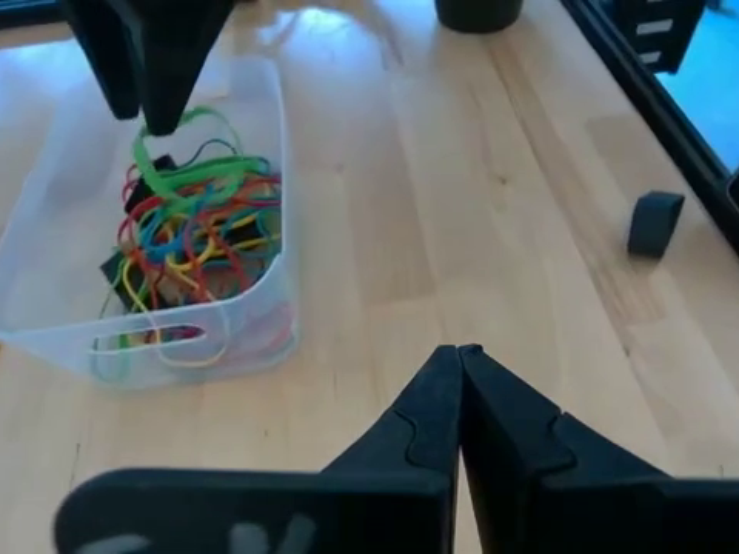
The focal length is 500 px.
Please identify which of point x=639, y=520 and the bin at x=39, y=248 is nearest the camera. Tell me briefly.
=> Point x=639, y=520 is nearer.
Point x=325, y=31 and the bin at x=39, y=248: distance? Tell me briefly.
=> Best guess: 32.3 cm.
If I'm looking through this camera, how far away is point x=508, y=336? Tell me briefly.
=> The depth is 28.1 cm.
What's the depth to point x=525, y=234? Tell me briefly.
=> Roughly 32.2 cm from the viewpoint.
